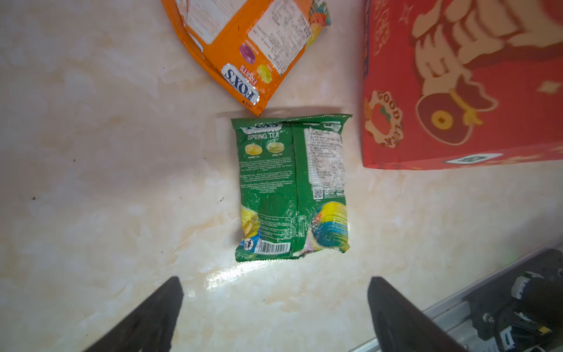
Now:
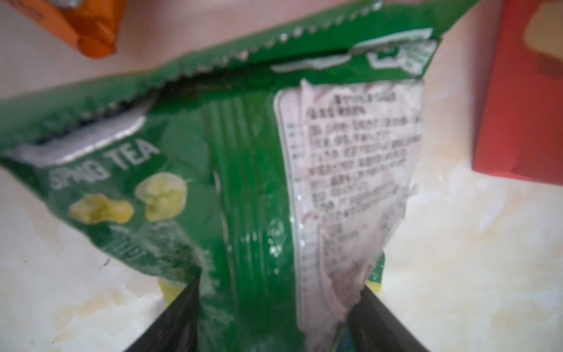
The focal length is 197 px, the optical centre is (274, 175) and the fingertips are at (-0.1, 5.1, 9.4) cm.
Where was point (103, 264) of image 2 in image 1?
[219, 200]
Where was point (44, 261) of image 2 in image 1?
[190, 198]
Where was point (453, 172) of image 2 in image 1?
[357, 167]
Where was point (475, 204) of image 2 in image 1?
[366, 179]
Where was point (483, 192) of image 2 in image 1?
[368, 175]
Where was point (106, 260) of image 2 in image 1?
[221, 198]
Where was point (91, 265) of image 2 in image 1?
[213, 200]
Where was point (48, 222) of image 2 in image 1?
[201, 177]
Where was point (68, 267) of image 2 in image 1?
[202, 202]
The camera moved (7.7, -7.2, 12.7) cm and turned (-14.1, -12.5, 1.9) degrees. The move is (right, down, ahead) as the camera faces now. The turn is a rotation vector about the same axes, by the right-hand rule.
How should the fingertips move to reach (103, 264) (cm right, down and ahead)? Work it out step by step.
In image 1: (219, 200)
Lens distortion: small
With the camera's turn undone = (219, 200) rotated by (14.1, 12.5, -1.9) degrees = (264, 152)
Parallax in x = 264 - 103 = 161 px
Pixels from centre = 264 - 274 = -10 px
Depth = (focal length * move right - pixels from centre * move ahead) / parallax = (197 * 7.7 - (-10) * 12.7) / 161 = (1516.9 - (-127)) / 161 = 1643.9 / 161 = 10.2 cm
Right of the camera: about -8.9 cm
Down from the camera: about 4.3 cm
Offset = (right, down, depth) - fingertips = (-8.9, 4.3, 10.2) - (-0.1, 5.1, 9.4) = (-8.8, -0.8, 0.8) cm
Between the fingers? no
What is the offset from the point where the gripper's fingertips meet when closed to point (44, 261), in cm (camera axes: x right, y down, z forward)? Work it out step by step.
In image 1: (190, 198)
Lens distortion: small
With the camera's turn undone = (190, 198) rotated by (14.1, 12.5, -1.9) degrees = (237, 151)
Parallax in x = 237 - 44 = 193 px
Pixels from centre = 237 - 274 = -37 px
Depth = (focal length * move right - pixels from centre * move ahead) / parallax = (197 * 7.7 - (-37) * 12.7) / 193 = (1516.9 - (-469.9)) / 193 = 1986.8 / 193 = 10.3 cm
Right of the camera: about -12.1 cm
Down from the camera: about 4.3 cm
Offset = (right, down, depth) - fingertips = (-12.1, 4.3, 10.3) - (-0.1, 5.1, 9.4) = (-12.0, -0.8, 0.9) cm
Between the fingers? no
